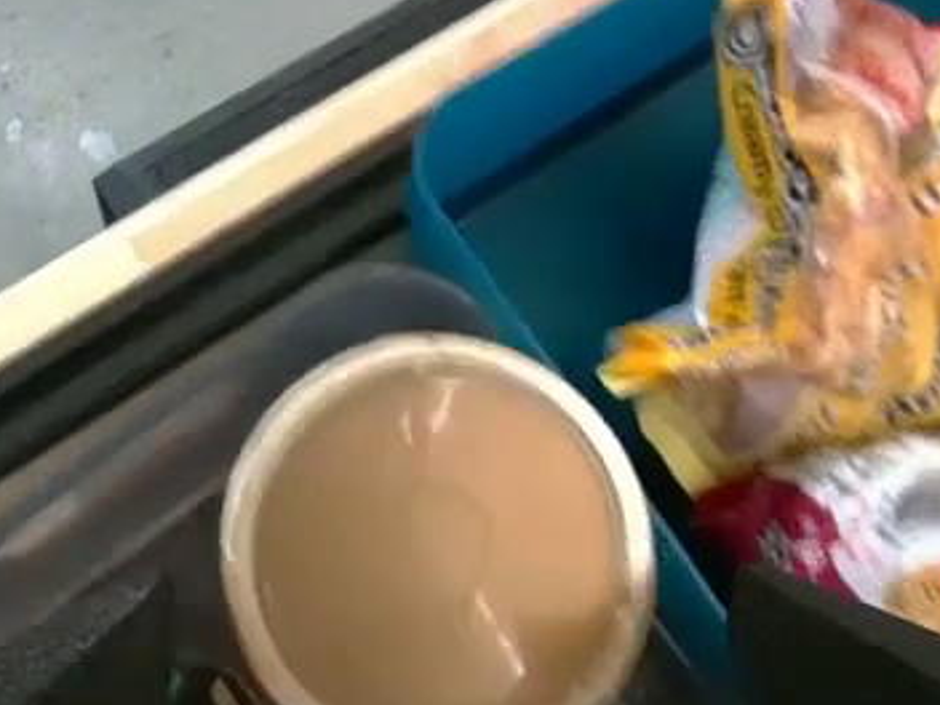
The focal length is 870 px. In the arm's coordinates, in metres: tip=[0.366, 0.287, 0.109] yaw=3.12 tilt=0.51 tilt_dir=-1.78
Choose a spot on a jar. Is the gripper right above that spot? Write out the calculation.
Jar: at (433, 556)
Spot straight below the gripper: (450, 602)
Error right in the image ≈ -0.002 m
Error up in the image ≈ 0.006 m
Image right, in the arm's axes = (cos(yaw), sin(yaw)) = (cos(3.12), sin(3.12)) = (-1.000, 0.022)
Image up, in the arm's axes = (-sin(yaw), cos(yaw)) = (-0.022, -1.000)
Move = error right · image right + error up · image up = -0.002 · (-1.000, 0.022) + 0.006 · (-0.022, -1.000) = (0.002, -0.006) m
New position = tip + move = (0.366, 0.287) + (0.002, -0.006) = (0.368, 0.281) m
Length of the move = √(0.002² + (-0.006)²) = 0.006 m
Lined up (within 0.02 m)? 0.006 < 0.02, so yes
